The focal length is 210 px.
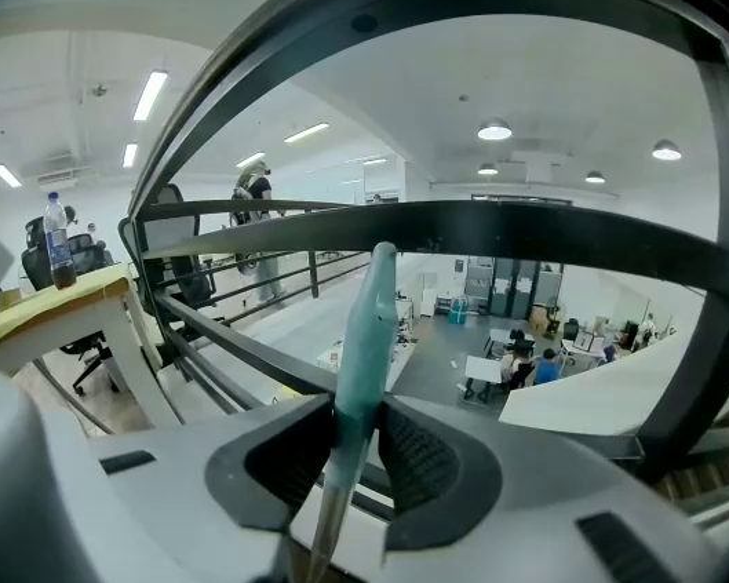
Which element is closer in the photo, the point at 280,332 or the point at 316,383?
the point at 316,383

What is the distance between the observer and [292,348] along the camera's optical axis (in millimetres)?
1432

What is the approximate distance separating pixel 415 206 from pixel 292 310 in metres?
1.77

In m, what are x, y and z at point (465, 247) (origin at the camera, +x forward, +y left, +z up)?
(0.108, -0.055, 0.024)

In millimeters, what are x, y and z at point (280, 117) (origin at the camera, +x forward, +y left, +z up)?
(3227, 1598, 3412)

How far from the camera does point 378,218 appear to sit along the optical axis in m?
0.12

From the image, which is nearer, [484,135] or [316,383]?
[316,383]

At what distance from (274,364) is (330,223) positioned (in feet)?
0.64

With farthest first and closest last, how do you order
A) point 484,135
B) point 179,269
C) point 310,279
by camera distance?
point 484,135 → point 310,279 → point 179,269

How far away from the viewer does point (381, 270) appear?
0.08 metres

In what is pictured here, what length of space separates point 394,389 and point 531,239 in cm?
410.7

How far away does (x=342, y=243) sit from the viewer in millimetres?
143

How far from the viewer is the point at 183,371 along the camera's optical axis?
833 millimetres

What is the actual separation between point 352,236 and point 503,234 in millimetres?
91

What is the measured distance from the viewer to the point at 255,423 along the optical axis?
0.06m

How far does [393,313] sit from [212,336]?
1.329 ft

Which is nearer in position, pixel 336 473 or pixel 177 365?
pixel 336 473

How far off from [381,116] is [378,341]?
3.28m

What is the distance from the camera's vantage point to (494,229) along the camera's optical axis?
9.7cm

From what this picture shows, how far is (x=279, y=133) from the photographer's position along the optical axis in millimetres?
3713

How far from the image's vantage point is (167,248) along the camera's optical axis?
353mm

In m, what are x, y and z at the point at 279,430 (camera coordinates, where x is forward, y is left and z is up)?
(0.059, 0.028, -0.047)

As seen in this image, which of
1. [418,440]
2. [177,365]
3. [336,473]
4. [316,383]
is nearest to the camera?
[418,440]
